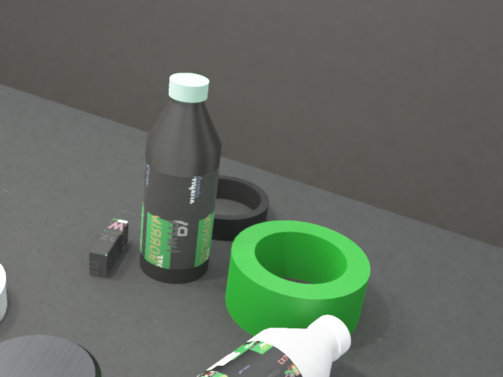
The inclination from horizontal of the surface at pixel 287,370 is 28 degrees.
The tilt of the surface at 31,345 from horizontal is 0 degrees.
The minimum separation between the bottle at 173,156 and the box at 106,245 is 2 centimetres.
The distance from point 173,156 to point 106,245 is 11 centimetres.
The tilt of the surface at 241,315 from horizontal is 90 degrees.
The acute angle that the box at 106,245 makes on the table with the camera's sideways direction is 81 degrees.
